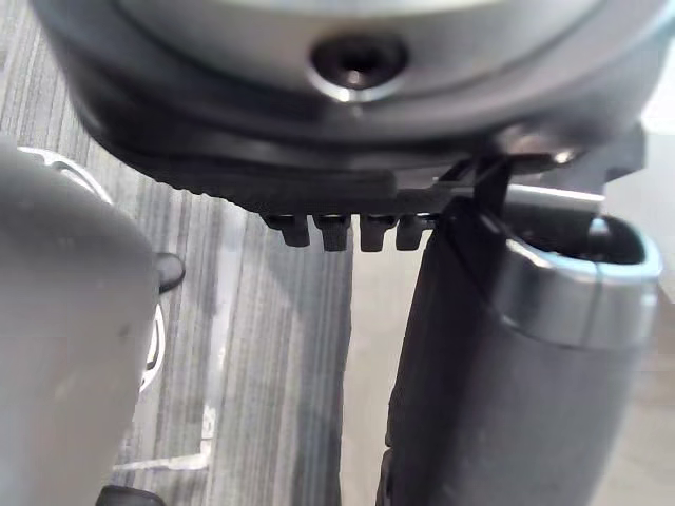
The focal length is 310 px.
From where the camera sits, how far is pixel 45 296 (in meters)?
0.129

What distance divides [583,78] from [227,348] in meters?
0.610

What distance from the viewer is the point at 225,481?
565 millimetres

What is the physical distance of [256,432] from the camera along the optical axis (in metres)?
0.583

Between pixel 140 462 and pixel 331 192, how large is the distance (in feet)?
2.178

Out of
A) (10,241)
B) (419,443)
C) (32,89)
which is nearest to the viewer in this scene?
(419,443)

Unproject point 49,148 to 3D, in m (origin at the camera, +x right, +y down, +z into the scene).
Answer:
(-0.483, -0.196, 0.495)

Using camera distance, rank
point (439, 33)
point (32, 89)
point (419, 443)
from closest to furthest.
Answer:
point (439, 33), point (419, 443), point (32, 89)

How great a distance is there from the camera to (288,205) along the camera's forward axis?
8.2 cm

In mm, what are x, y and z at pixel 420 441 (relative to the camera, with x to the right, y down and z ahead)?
(14, 34, 63)

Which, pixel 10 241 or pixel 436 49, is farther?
pixel 10 241

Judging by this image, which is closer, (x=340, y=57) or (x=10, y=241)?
(x=340, y=57)

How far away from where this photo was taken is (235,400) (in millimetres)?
572

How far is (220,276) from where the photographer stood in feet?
1.861

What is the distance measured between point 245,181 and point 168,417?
2.027 ft

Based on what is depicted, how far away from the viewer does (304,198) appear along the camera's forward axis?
0.075m

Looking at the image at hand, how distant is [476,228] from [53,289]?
0.168 metres

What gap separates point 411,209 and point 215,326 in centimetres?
56.1

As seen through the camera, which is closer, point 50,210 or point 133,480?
point 50,210

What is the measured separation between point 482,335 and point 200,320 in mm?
587

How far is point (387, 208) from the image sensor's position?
0.080 m

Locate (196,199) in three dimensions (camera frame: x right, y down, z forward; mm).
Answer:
(-273, -124, 555)

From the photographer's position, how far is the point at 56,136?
0.498 meters
